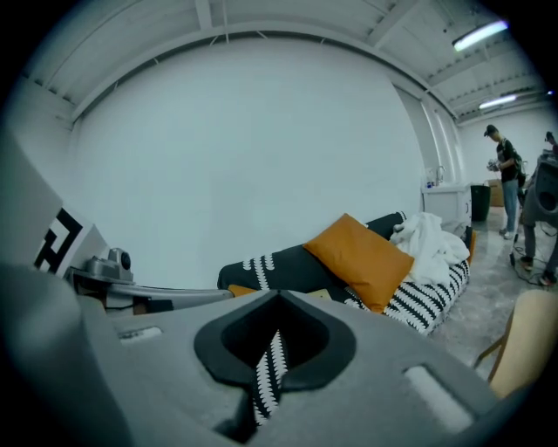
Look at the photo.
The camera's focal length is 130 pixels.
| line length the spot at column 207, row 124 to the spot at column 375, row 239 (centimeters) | 120.0 |
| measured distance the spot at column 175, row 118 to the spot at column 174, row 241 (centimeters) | 81.2 |
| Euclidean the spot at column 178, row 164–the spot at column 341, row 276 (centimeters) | 110.0 |
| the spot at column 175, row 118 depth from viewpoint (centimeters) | 59.3 |
